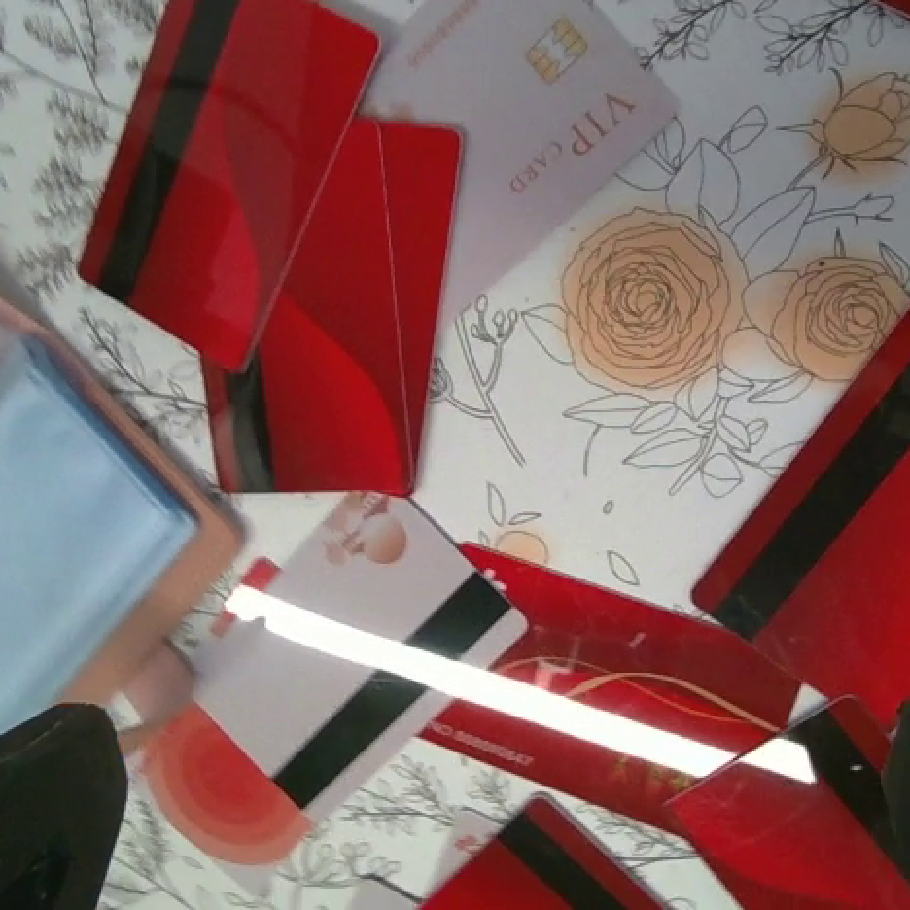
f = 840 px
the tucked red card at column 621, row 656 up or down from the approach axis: down
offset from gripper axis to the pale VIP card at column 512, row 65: left 0.2 cm, up 7.0 cm
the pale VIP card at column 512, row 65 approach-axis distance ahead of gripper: 12.8 cm
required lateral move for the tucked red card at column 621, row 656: right
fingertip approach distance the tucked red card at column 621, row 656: 8.7 cm
